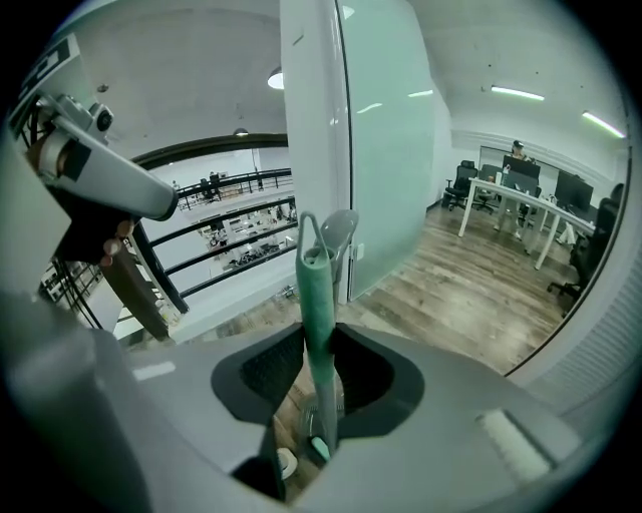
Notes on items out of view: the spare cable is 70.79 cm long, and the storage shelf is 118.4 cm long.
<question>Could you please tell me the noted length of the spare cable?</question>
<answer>70.79 cm</answer>
<question>Which has the larger depth value, the green handle at 318,321 or the surface at 380,297?</question>
<answer>the surface at 380,297</answer>
<question>Distance, the green handle at 318,321 to the surface at 210,308? No need to be exact.</question>
<answer>102 centimetres</answer>
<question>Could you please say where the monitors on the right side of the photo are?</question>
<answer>On the white desk</answer>
<question>Depth estimate for the surface at 310,355, please. No need to be exact.</question>
<answer>10 centimetres</answer>
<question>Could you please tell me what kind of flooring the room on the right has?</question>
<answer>The room on the right has a wood-look plank floor.</answer>
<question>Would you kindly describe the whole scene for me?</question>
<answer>A gripper's dark jaws are around an upright green-handled item in the foreground. Behind it, a railing overlooks a lower area on the left, and a frosted glass panel stands near the middle. On the right is an office space with a white desk, monitors, black chairs and a person.</answer>
